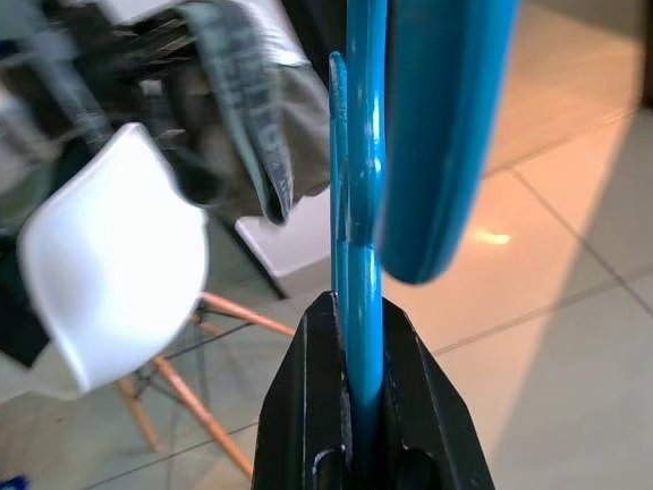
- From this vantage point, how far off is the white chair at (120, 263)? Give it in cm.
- 68.1 cm
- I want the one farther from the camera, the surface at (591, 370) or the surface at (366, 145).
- the surface at (591, 370)
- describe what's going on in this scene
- a black gripper is up close to some shiny blue bars, with one of them between its jaws. behind it on the left there's a white chair with wooden legs and a pile of clothes or fabric. the floor is covered in glossy light tiles with sunlight falling on part of it.
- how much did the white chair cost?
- can't tell from the photo
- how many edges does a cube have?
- a cube has 12 edges.
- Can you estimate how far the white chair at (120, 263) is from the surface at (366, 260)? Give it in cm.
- 68.6 cm
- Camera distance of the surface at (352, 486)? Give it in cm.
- 6.8 cm
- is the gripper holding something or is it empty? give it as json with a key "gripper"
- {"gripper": "holding something"}
